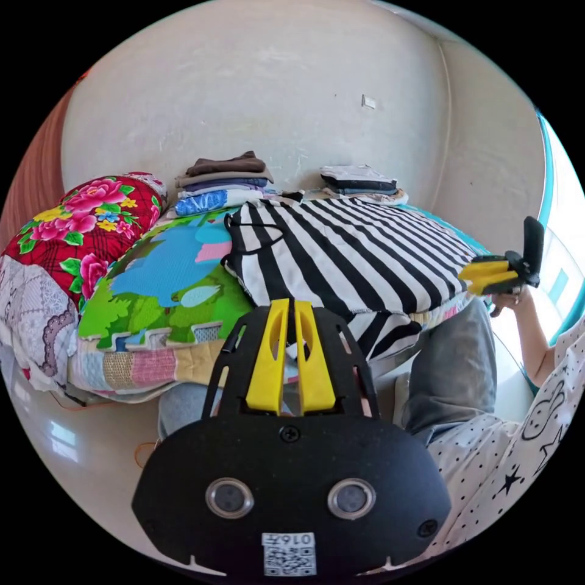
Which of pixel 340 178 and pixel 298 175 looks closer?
pixel 340 178

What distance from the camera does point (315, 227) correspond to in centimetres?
46.9

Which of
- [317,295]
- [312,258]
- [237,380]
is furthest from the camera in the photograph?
[312,258]

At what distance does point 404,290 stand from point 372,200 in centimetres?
77.0

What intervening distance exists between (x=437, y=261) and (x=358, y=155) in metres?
1.14

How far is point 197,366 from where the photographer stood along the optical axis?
8.57 inches

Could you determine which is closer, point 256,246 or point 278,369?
point 278,369

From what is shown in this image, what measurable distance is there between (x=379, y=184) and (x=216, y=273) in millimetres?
957

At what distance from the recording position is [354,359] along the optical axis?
76mm

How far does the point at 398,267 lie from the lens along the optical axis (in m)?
0.32

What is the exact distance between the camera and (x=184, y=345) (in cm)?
21.0

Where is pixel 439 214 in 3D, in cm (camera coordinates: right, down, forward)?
(165.1, -94.3, 139.4)

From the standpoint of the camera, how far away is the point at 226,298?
270 millimetres

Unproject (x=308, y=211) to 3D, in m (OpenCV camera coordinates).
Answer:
(0.052, -0.330, 0.605)

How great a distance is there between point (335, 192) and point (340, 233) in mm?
585

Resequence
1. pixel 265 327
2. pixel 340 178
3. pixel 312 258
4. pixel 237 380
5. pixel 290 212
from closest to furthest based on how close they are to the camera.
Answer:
pixel 237 380 < pixel 265 327 < pixel 312 258 < pixel 290 212 < pixel 340 178

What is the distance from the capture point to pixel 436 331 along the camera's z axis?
43.6 cm

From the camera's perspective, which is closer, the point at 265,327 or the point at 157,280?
the point at 265,327

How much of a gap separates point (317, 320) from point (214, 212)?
78.1 cm

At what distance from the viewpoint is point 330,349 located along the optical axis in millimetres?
82

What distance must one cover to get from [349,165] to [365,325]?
1.30m

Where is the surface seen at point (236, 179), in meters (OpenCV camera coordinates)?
(-0.268, -0.536, 0.644)

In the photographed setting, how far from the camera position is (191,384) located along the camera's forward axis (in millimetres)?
214
